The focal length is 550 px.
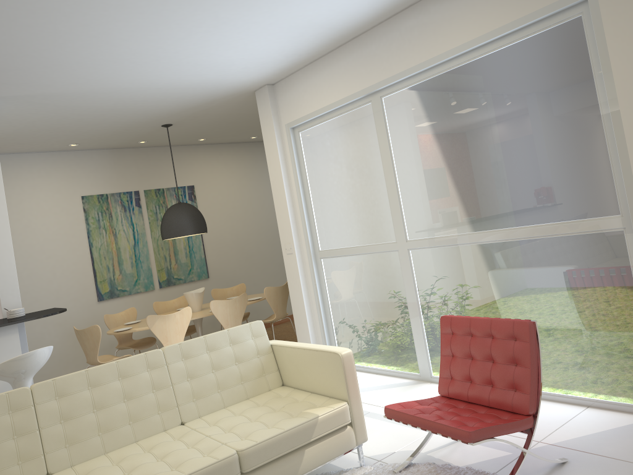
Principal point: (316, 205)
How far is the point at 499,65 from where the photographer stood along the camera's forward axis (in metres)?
4.00

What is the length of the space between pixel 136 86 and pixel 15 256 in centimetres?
334

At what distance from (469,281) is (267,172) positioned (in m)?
5.80

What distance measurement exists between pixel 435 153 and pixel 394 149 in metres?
0.46

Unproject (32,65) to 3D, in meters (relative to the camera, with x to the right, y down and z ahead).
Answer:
(-2.28, -1.12, 4.39)

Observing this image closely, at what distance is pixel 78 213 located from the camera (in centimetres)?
769

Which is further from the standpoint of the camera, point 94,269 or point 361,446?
point 94,269

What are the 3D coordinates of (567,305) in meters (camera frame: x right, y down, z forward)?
(1.74, 0.69, 3.80)

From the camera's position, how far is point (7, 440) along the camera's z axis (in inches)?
116

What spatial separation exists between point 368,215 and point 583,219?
81.2 inches

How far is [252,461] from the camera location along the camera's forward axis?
292 centimetres

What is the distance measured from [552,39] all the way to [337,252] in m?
2.92

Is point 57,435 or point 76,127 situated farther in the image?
point 76,127

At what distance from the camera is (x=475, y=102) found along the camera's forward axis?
4.20 meters

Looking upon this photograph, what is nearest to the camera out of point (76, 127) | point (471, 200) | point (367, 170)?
point (471, 200)

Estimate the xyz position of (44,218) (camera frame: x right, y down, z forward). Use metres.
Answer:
(-3.69, 0.17, 7.41)

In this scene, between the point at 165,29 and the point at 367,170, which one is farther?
the point at 367,170

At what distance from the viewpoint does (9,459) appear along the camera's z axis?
2.91 metres

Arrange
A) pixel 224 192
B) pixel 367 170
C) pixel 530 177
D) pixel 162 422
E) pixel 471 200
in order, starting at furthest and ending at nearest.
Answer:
pixel 224 192
pixel 367 170
pixel 471 200
pixel 530 177
pixel 162 422

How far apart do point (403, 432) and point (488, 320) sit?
1156 mm

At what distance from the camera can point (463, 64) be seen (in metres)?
4.24

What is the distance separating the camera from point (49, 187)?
7501 millimetres

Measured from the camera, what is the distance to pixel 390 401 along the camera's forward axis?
15.0ft
